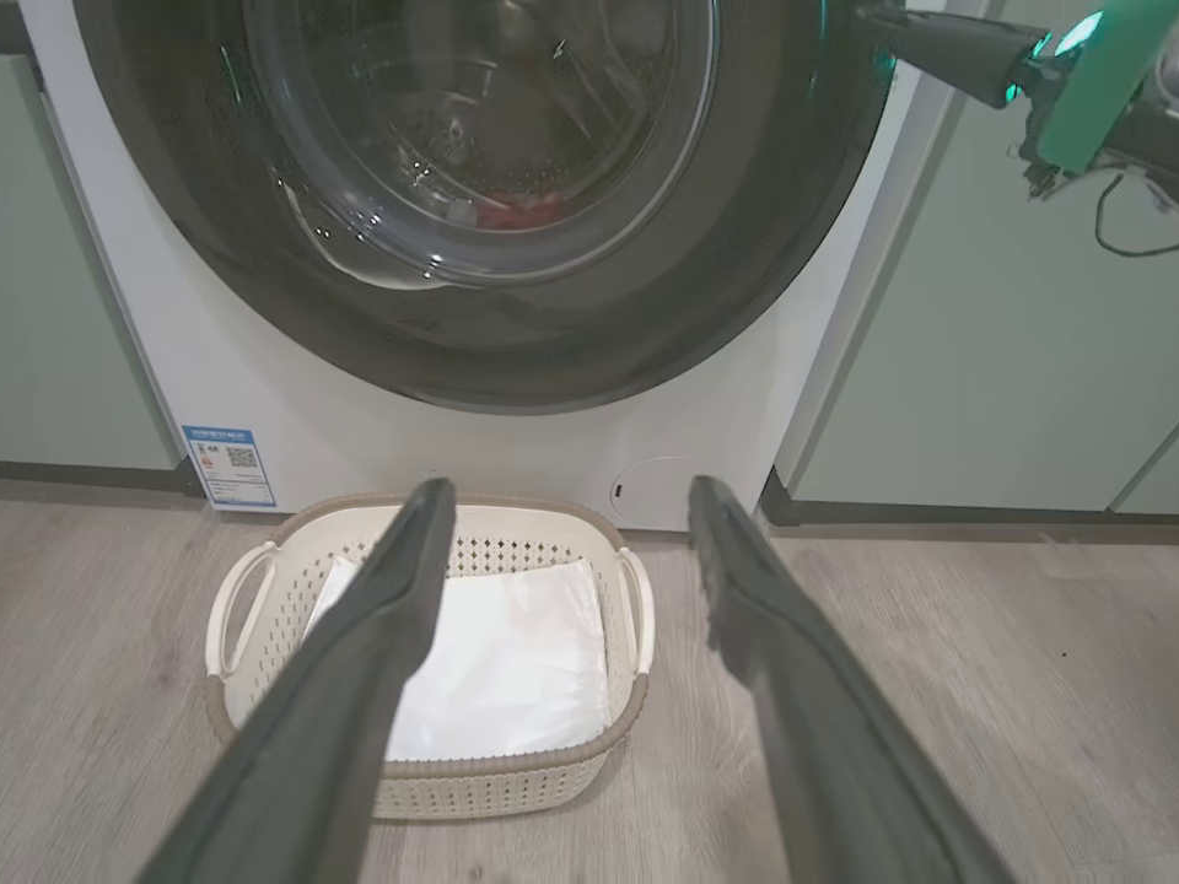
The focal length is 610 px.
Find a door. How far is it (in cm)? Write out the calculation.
Pixel: (692, 295)
Opposite edges: (162, 206), (839, 206)
Size in the image = 839 - 162 = 677 px
Real size ≈ 47.6 cm
Distance from the camera = focal length · real size / size in the image = 610 · 47.6 / 677 = 42.9 cm
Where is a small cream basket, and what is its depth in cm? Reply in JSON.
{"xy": [495, 787], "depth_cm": 40.3}
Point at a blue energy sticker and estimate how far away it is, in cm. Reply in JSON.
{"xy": [227, 467], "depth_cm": 63.0}
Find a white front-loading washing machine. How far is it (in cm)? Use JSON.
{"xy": [323, 431], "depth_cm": 59.9}
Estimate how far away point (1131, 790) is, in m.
0.535
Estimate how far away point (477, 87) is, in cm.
43.4
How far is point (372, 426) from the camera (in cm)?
59.6
